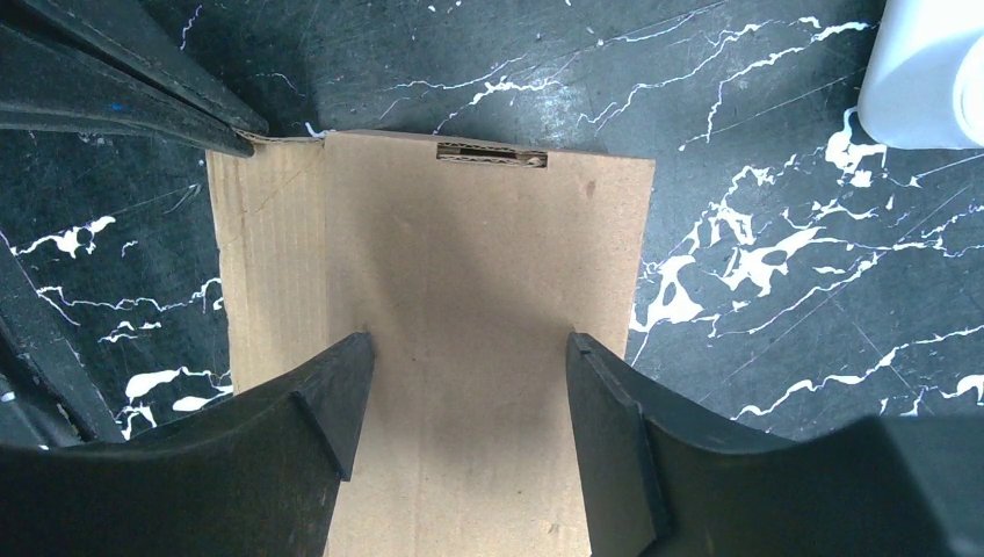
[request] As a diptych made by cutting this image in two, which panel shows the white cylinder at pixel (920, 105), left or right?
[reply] Right.
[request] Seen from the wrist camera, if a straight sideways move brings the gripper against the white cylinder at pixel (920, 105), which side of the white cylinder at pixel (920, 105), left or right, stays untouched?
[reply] Right.
